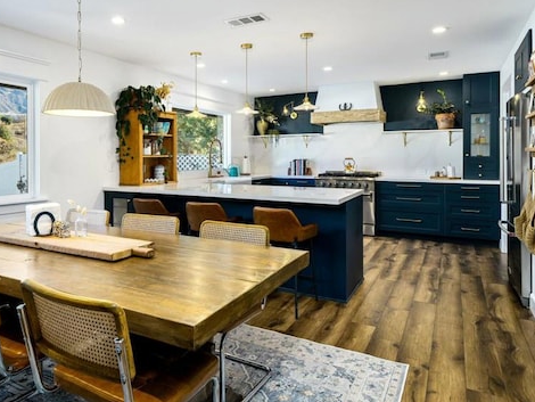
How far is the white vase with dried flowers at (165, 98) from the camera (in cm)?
529.3
